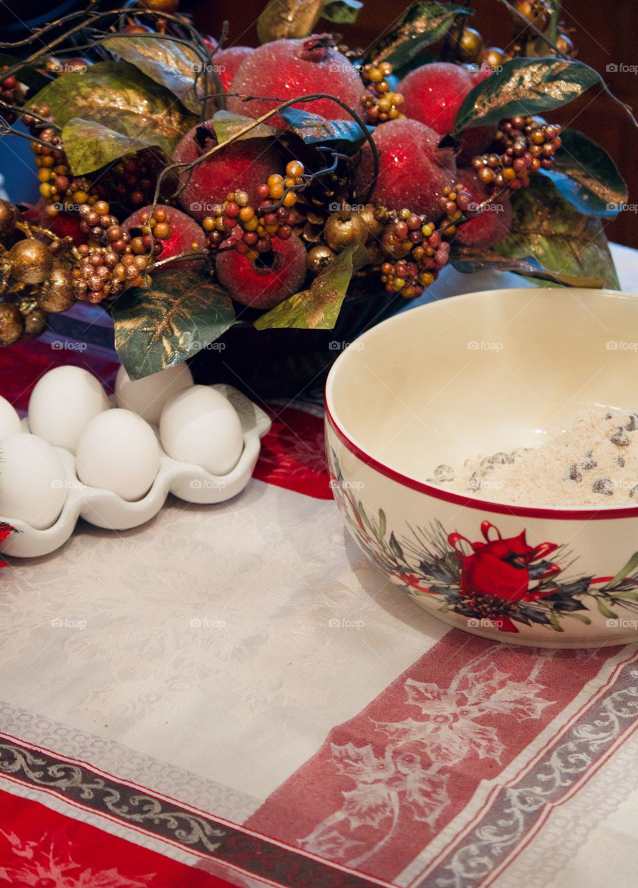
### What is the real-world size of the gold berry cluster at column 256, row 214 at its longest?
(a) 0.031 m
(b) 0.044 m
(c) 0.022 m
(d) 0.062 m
(d) 0.062 m

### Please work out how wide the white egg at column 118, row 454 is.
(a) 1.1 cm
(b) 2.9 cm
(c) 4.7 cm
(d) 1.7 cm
(c) 4.7 cm

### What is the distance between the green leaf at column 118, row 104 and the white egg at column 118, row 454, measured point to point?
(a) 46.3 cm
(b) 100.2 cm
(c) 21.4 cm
(c) 21.4 cm

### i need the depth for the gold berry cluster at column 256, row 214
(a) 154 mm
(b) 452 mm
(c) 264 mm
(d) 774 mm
(d) 774 mm

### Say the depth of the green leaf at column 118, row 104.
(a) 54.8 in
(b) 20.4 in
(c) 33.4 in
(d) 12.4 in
(c) 33.4 in

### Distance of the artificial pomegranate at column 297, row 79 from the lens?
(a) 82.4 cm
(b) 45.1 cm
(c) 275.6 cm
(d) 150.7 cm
(a) 82.4 cm

